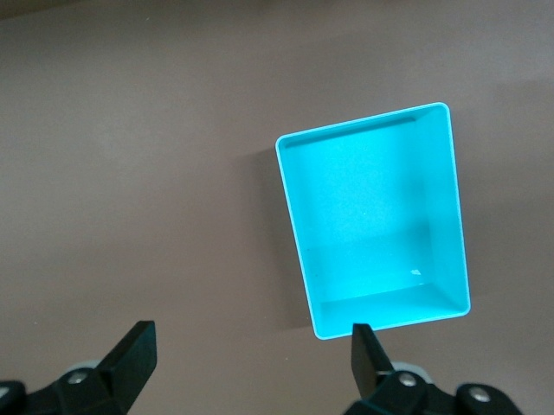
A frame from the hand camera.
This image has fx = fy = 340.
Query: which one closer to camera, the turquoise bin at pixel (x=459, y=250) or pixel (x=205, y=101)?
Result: The turquoise bin at pixel (x=459, y=250) is nearer.
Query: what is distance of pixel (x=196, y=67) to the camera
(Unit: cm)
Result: Pixel (x=196, y=67) sits about 55.0 centimeters away.
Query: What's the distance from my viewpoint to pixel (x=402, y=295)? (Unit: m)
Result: About 0.577 meters.
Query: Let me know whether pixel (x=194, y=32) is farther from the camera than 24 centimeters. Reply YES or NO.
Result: YES.
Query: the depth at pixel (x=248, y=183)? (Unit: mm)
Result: Roughly 580 millimeters.
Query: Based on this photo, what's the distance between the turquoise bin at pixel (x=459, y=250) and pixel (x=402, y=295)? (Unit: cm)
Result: It's about 13.7 centimeters.
